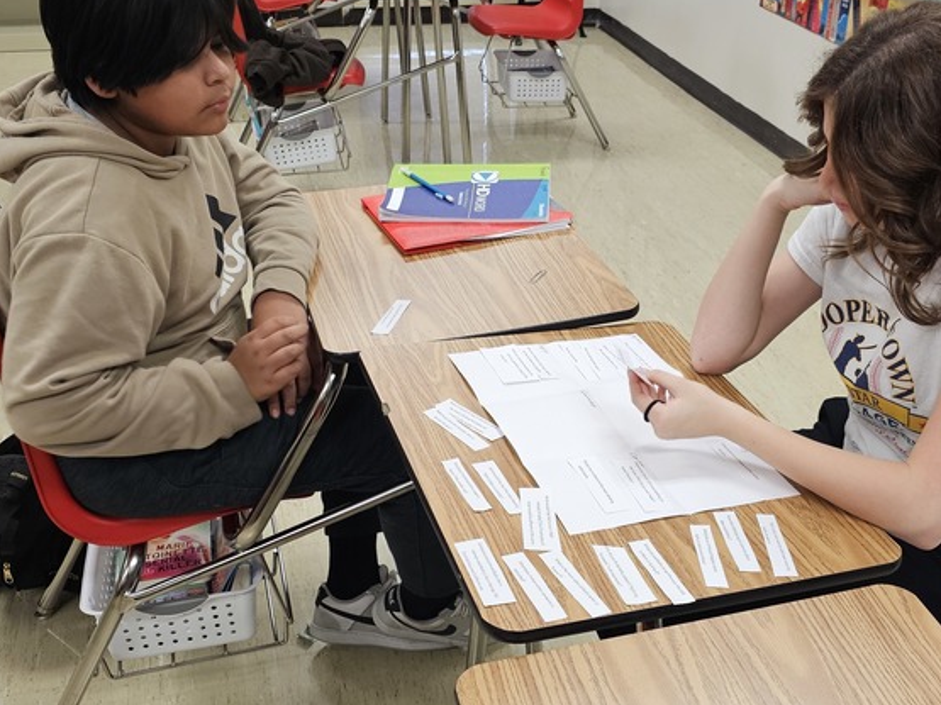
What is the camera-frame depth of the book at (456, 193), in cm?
202.5
